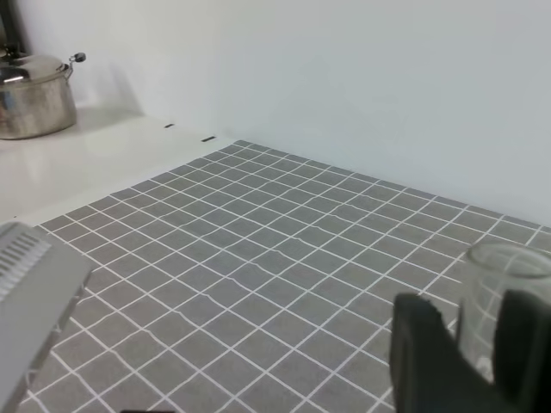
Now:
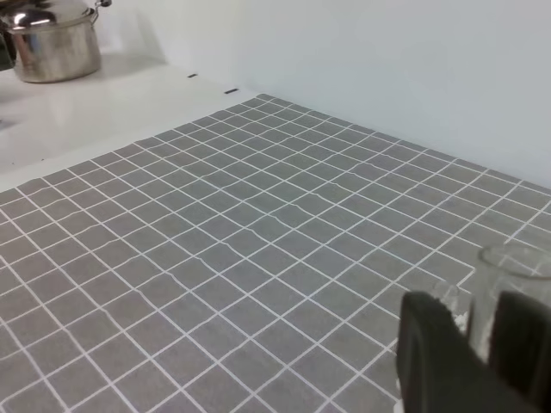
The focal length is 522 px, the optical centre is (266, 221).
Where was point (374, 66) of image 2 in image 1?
[348, 109]
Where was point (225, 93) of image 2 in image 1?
[202, 141]
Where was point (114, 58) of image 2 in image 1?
[89, 111]
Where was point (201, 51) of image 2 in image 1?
[177, 101]
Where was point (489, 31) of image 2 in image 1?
[459, 70]
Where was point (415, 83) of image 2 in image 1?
[390, 123]
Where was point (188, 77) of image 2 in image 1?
[165, 127]
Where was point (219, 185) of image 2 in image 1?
[198, 234]
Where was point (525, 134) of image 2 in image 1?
[503, 169]
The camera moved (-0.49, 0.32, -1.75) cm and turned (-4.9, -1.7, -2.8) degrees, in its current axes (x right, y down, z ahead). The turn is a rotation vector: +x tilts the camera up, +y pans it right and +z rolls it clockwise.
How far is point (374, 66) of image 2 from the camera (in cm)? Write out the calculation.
Same point in image 1: (348, 109)
Lens distortion: small
Corrected for the turn = (348, 109) rotated by (4.9, 1.7, 2.8) degrees = (373, 65)
Disparity in x = 373 − 374 = -1 px, too small to triangulate
Estimated depth ≈ 80.6 cm
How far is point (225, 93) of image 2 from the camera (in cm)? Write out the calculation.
Same point in image 1: (202, 141)
Lens distortion: small
Corrected for the turn = (202, 141) rotated by (4.9, 1.7, 2.8) degrees = (222, 92)
Disparity in x = 222 − 225 = -3 px, too small to triangulate
Estimated depth ≈ 106.1 cm
